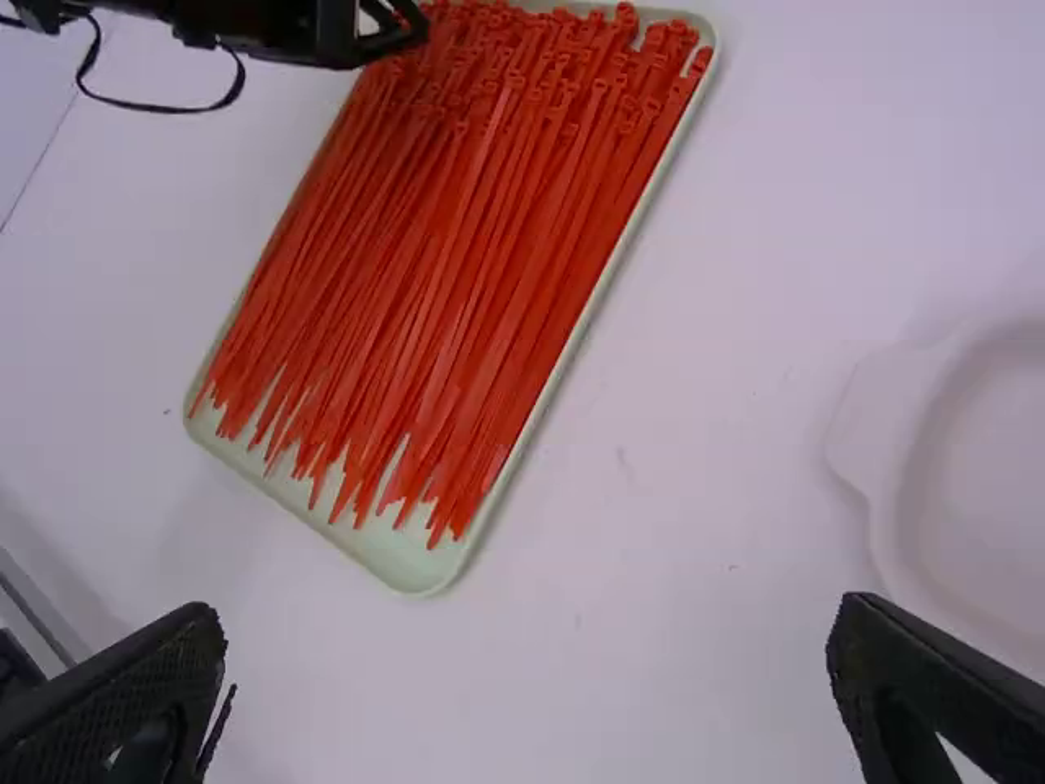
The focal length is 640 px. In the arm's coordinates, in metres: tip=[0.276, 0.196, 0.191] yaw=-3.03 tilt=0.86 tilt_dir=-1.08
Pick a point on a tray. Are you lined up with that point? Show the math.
Tray: pixel (397, 556)
Spot straight below the gripper: (729, 618)
Gap right in the picture ≈ -0.179 m
Gap up in the picture ≈ 0.036 m
Picture right, in the arm's axes = (cos(yaw), sin(yaw)) = (cos(-3.03), sin(-3.03)) = (-0.994, -0.111)
Picture up, in the arm's axes = (-sin(yaw), cos(yaw)) = (0.111, -0.994)
Move = gap right × picture right + gap up × picture up = -0.179 × (-0.994, -0.111) + 0.036 × (0.111, -0.994) = (0.182, -0.016) m
New position = tip + move = (0.276, 0.196) + (0.182, -0.016) = (0.458, 0.180) m
Length of the move = √(0.182² + (-0.016)²) = 0.183 m
Lined up (within 0.02 m)? 0.183 ≥ 0.02, so no
